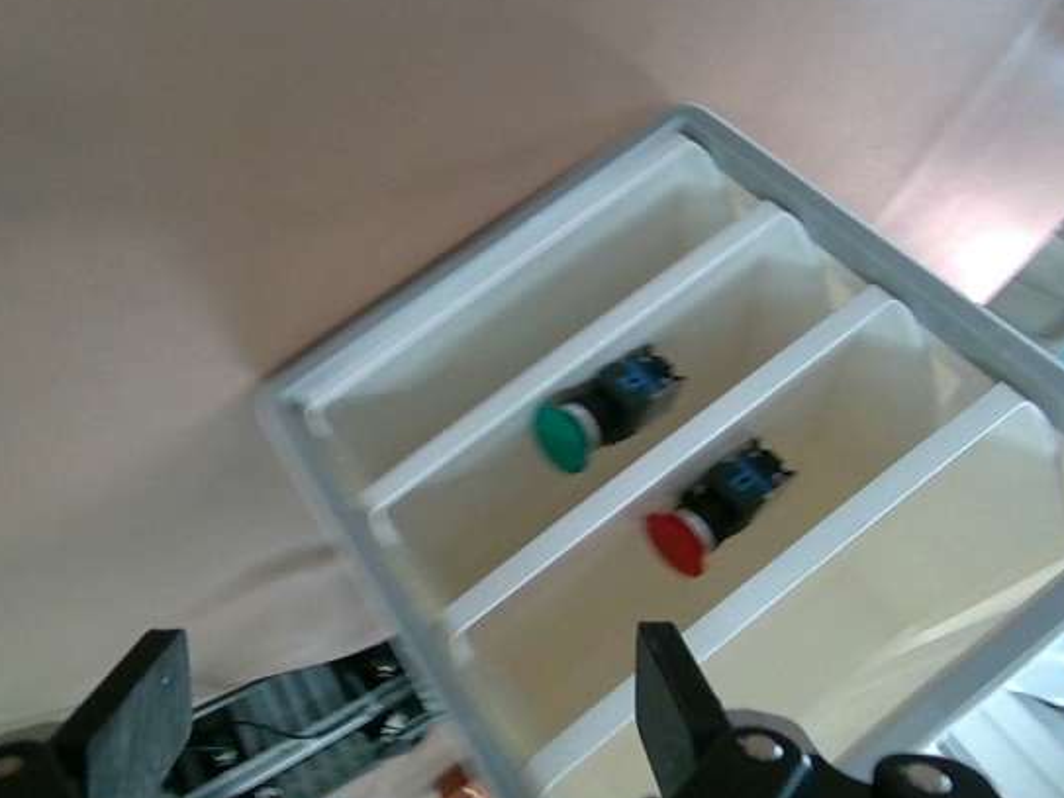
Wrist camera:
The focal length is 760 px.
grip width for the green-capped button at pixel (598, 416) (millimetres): 32
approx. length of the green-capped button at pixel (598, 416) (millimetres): 71
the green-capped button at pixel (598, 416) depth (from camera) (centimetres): 34
